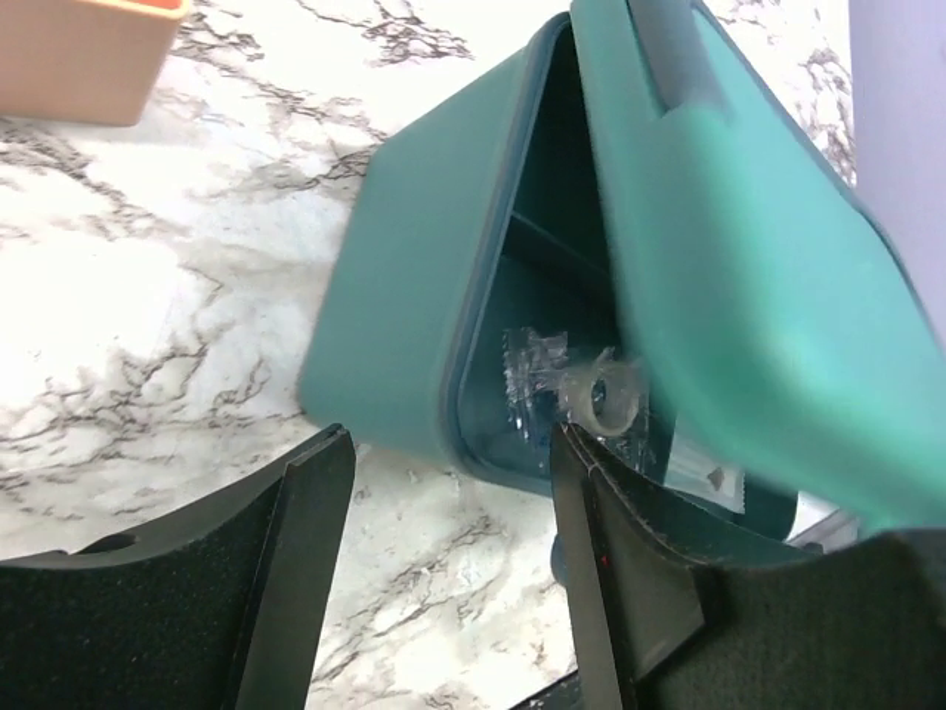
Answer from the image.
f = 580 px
Question: fingertips to the small labelled box at pixel [80, 59], forward component along the tool axis only?
Answer: around 9.5 cm

Question: Please check if the fingers are aligned to the small labelled box at pixel [80, 59] within 5 cm. Yes or no?
Answer: no

